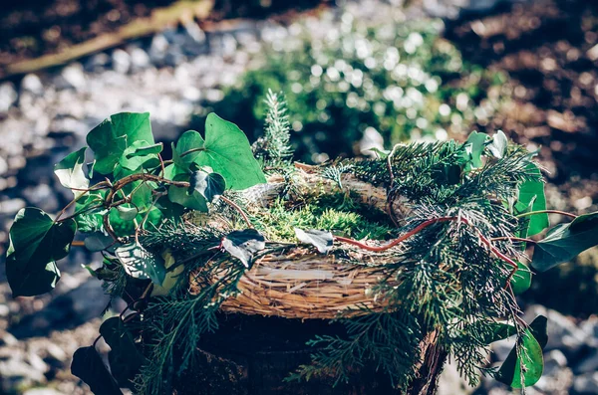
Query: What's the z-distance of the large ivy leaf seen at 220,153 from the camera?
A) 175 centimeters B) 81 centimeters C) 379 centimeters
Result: B)
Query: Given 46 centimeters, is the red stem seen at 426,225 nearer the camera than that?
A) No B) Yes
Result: A)
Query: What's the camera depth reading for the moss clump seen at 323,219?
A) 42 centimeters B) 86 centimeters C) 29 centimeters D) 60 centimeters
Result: B)
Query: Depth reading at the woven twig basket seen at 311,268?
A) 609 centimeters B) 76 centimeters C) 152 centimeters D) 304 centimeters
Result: B)
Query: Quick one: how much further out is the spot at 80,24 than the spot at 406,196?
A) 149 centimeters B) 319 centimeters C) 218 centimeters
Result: A)
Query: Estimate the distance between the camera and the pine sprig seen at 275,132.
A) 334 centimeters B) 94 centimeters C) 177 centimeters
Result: B)
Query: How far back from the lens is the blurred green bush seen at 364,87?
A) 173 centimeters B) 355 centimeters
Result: A)
